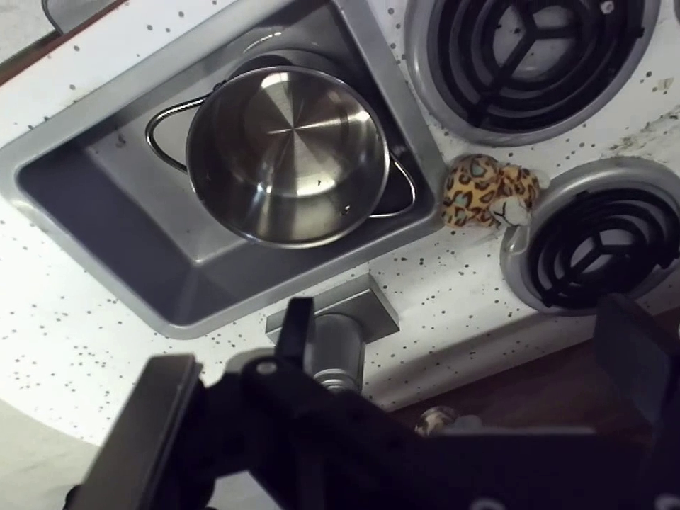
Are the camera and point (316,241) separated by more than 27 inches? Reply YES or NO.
NO
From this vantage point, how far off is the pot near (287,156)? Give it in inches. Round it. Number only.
14
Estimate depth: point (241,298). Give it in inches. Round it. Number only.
16
